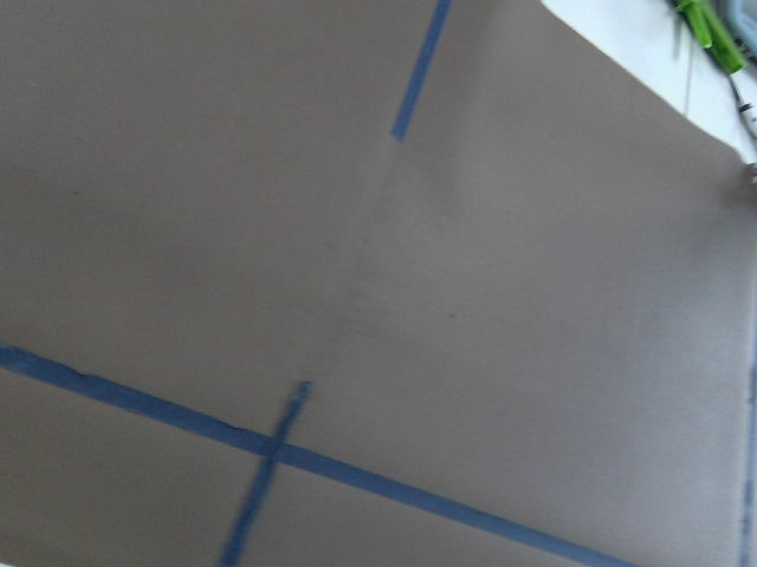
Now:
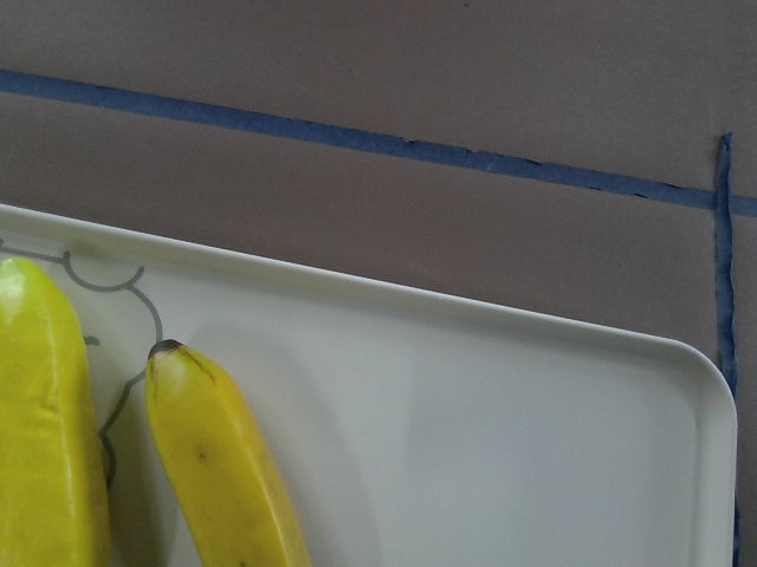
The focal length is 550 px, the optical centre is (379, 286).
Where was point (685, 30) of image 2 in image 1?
[310, 272]
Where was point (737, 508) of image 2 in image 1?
out of view
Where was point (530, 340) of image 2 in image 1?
out of view
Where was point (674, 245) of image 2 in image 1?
[214, 488]
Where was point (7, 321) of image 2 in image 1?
out of view
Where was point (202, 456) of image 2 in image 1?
out of view
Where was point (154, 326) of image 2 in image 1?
out of view
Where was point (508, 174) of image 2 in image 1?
[46, 380]
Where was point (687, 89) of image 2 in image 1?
[290, 330]
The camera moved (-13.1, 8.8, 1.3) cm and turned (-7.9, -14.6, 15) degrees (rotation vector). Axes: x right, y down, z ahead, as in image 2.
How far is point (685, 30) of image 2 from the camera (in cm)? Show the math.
In image 1: (310, 272)
Lens distortion: small
With the camera's turn undone = (310, 272) rotated by (7.9, 14.6, -15) degrees = (438, 196)
Shift in x = 438 − 685 = -247 px
Pixels from centre = 438 − 379 = 59 px
Depth = (focal length × move right − pixels from centre × move ahead) ÷ shift = (550 × (-13.1) − 59 × 1.3) ÷ (-247) = (-7205 − 76.7) ÷ (-247) = -7281.7 ÷ (-247) = 29.5 cm
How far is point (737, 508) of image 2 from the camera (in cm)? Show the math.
In image 1: out of view, so can't triangulate
Depth ≈ 24.9 cm
